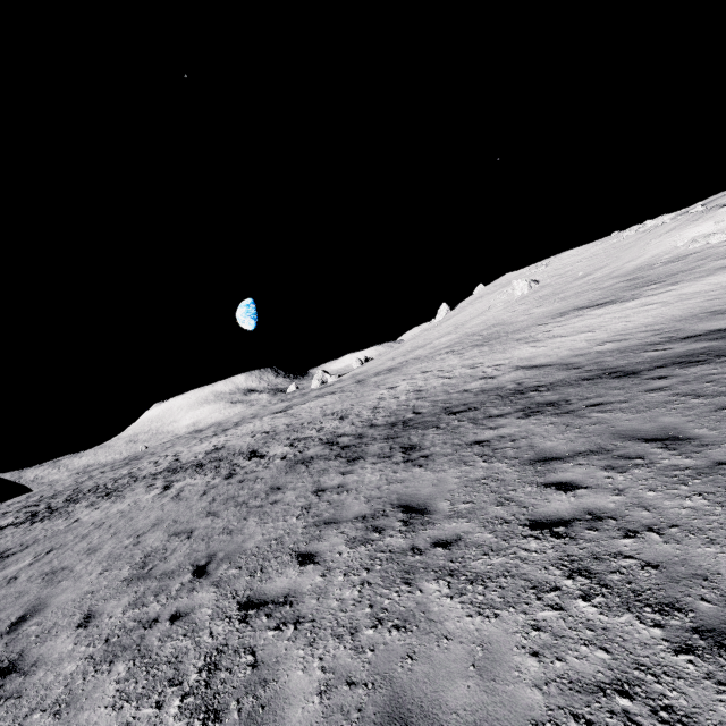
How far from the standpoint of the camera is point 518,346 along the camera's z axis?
2272 centimetres

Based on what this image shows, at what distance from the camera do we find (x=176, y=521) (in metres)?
10.9

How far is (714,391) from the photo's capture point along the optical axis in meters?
6.96

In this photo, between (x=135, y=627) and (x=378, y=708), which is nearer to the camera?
(x=378, y=708)

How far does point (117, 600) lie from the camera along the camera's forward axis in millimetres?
6688

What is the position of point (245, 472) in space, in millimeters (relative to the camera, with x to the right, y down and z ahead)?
(-4824, 4498, 14914)

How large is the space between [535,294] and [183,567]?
1898 inches

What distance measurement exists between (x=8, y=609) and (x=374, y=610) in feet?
31.2

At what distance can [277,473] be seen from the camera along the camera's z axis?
12.7 meters

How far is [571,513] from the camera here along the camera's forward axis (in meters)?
4.66

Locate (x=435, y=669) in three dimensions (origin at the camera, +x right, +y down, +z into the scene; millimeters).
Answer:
(615, 2620, 3100)

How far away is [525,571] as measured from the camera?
390 centimetres

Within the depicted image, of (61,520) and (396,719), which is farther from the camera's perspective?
(61,520)

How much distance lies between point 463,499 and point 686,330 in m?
12.5

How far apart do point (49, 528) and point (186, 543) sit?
49.5 feet

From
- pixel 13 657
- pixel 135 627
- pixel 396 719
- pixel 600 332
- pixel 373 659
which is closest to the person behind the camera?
pixel 396 719

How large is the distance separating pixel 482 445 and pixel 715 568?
5.27 meters

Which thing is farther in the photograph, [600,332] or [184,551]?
[600,332]

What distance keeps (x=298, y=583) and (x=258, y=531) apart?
2.96 meters

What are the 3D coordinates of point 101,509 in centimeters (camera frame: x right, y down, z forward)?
(-1294, 727, 1797)

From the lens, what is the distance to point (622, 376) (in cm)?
1024

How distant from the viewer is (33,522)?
72.5 ft

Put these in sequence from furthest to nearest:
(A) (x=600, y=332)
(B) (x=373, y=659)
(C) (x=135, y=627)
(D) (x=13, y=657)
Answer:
(A) (x=600, y=332)
(D) (x=13, y=657)
(C) (x=135, y=627)
(B) (x=373, y=659)
